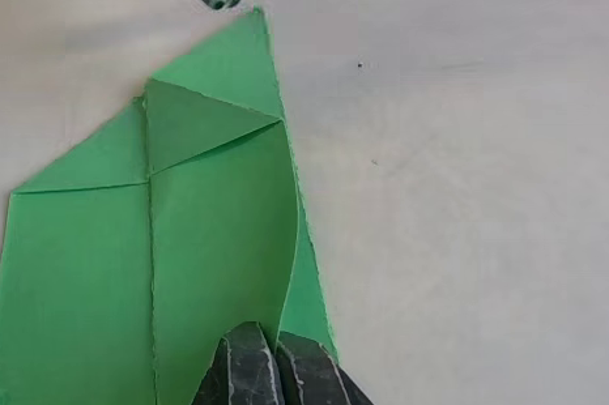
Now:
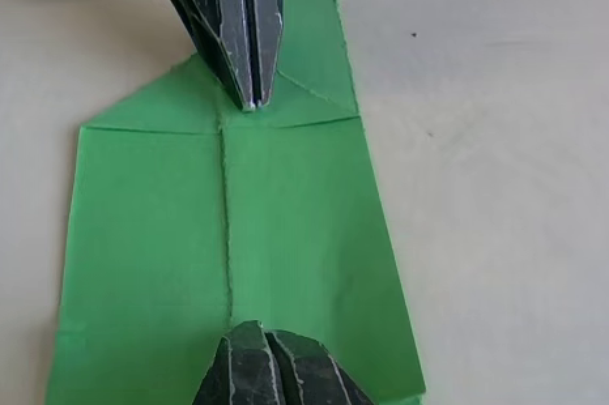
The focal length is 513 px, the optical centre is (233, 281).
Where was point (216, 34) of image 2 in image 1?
moved
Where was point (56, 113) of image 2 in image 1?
out of view
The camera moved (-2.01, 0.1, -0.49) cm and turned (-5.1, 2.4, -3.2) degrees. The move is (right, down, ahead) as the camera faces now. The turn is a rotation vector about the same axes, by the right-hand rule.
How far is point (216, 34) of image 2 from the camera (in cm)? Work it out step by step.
Same point in image 1: it moved, so can't triangulate
Depth ≈ 12.4 cm
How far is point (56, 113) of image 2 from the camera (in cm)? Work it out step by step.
Same point in image 1: out of view, so can't triangulate
Depth ≈ 13.8 cm
